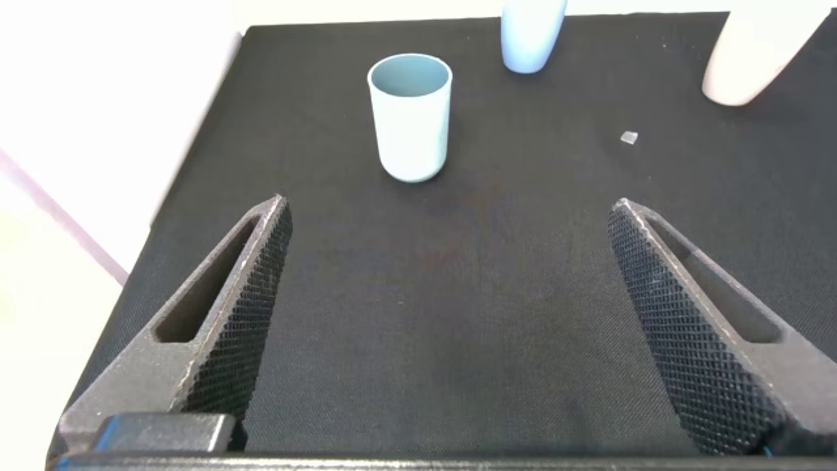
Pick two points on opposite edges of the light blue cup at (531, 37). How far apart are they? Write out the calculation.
Real size ≈ 6.6 cm
Edges: (501, 37), (557, 37)
Size in pixels = 557 - 501 = 56 px
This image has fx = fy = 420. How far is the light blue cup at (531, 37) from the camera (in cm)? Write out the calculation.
Distance from the camera = focal length × real size / size in pixels = 420 × 6.6 / 56 = 49.5 cm
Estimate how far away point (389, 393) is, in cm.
28.1
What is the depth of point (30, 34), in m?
0.300
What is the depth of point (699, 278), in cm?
9.2
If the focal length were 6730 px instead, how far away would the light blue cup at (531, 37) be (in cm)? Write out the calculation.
Distance from the camera = focal length × real size / size in pixels = 6730 × 6.6 / 56 = 793.2 cm
